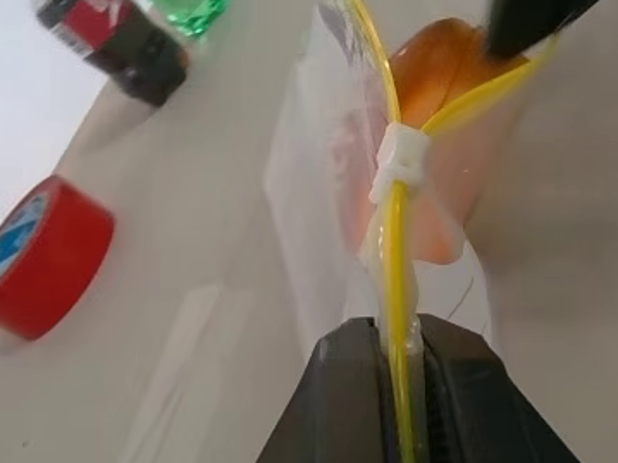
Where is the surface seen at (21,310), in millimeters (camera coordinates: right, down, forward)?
(-179, 50, 425)

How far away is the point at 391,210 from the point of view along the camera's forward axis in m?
0.095

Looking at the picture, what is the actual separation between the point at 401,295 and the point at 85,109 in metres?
0.758

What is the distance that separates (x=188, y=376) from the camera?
11.18 inches

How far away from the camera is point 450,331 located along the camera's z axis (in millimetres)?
84

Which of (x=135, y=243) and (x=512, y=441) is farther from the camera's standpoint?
(x=135, y=243)

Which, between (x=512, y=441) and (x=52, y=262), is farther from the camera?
(x=52, y=262)

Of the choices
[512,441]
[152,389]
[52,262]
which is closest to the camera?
[512,441]

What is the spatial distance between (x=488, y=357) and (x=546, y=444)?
1.3 cm

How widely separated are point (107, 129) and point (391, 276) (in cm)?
59.3

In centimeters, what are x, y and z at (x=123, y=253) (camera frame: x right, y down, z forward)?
(-11.6, 1.4, 42.9)

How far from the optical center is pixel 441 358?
0.255 ft

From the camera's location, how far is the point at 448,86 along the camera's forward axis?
0.489 feet

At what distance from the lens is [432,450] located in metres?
0.074

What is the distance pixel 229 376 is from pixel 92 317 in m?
0.170

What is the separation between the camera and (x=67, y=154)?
71.9 centimetres

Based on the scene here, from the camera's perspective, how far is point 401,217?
94 millimetres
